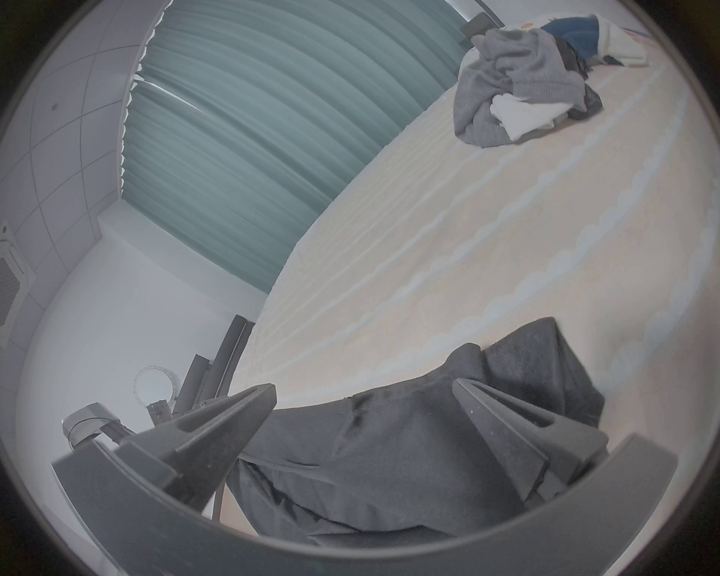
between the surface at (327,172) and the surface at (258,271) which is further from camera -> It would be the surface at (258,271).
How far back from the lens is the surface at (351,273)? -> Roughly 0.360 m from the viewpoint.
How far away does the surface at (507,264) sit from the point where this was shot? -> I'd say 0.134 m.
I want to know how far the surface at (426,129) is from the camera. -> Close to 0.525 m.
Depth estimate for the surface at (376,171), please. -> It's 0.720 m away.
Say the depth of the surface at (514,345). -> That's 0.095 m.
